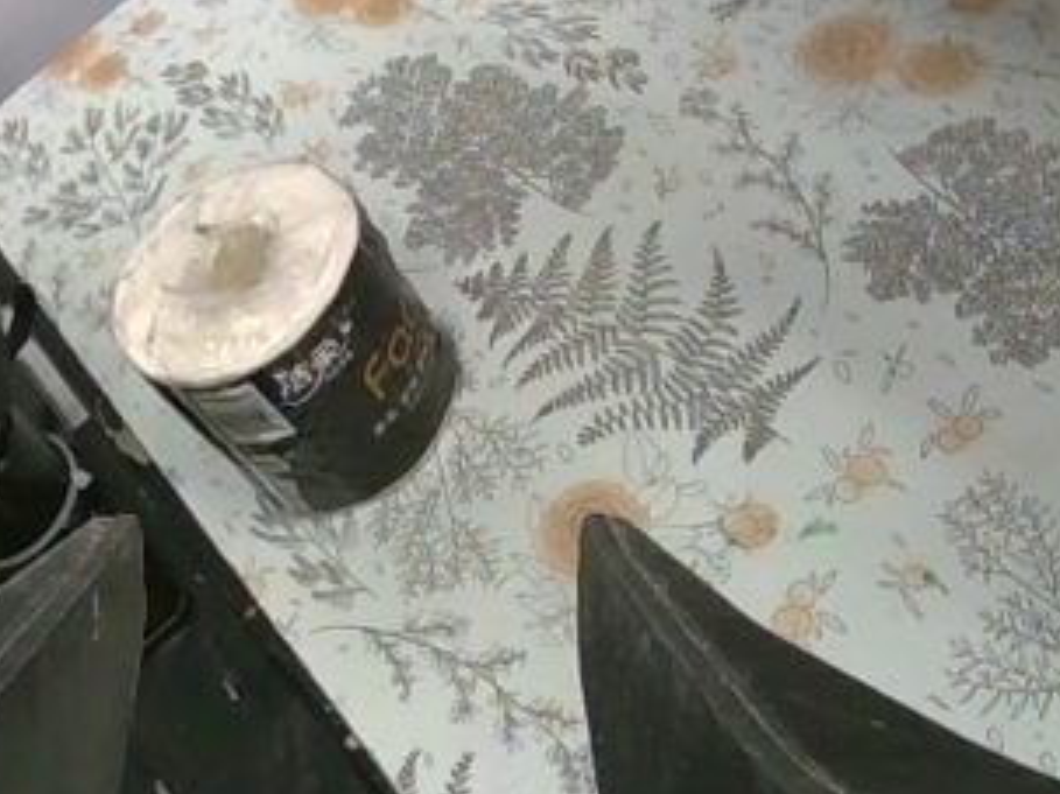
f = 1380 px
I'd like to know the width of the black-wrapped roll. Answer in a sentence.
The estimated width of the black-wrapped roll is 0.094m.
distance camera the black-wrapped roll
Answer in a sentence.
Along the camera's viewing axis, the black-wrapped roll is 0.481m out.
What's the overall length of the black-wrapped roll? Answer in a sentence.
The maximum extent of the black-wrapped roll is roughly 0.134m.
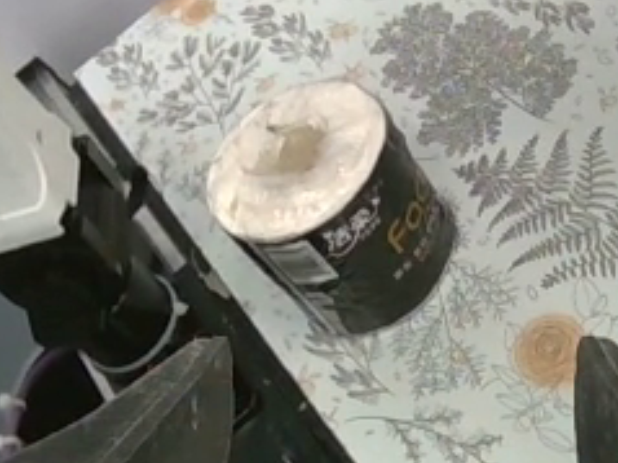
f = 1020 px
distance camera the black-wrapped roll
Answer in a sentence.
Along the camera's viewing axis, the black-wrapped roll is 0.491m out.
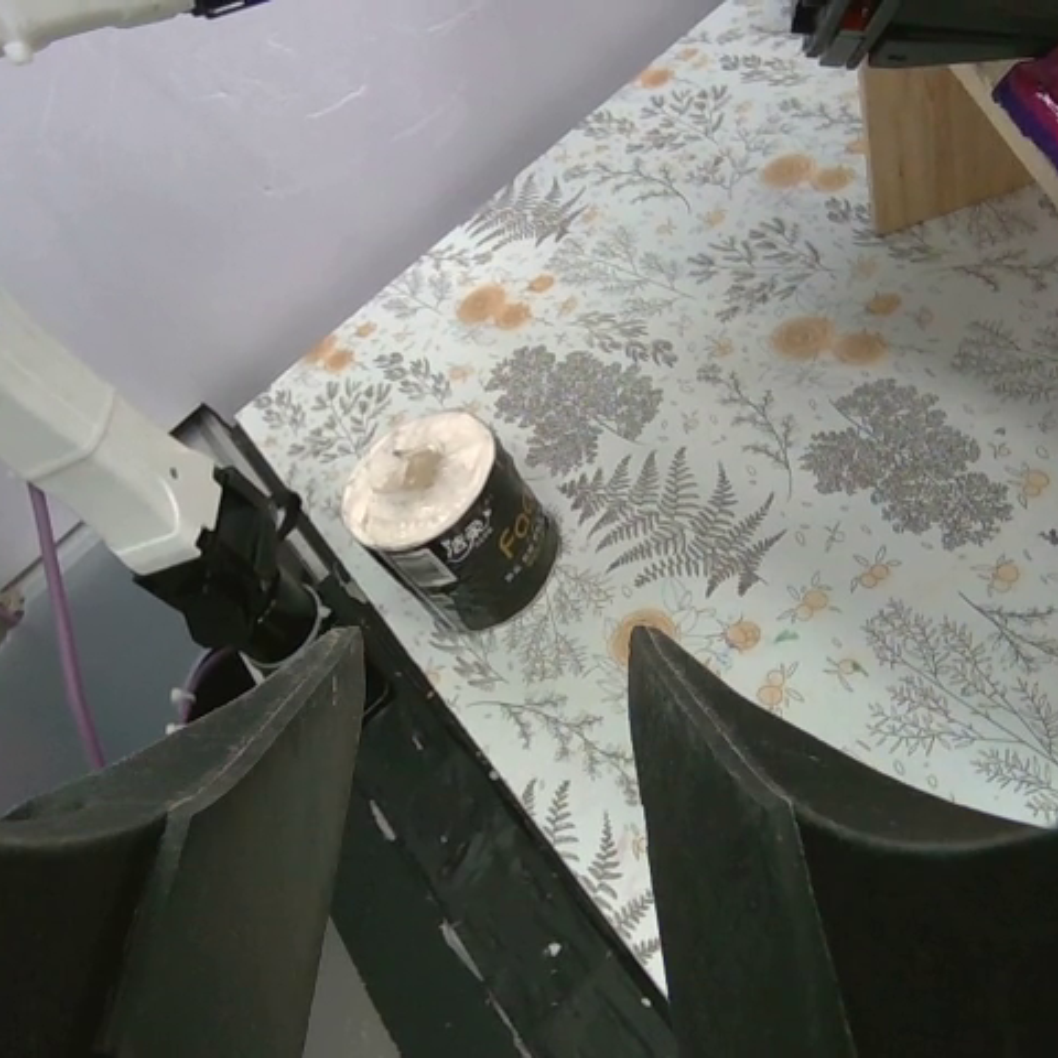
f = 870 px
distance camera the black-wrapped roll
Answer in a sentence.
Along the camera's viewing axis, the black-wrapped roll is 0.484m out.
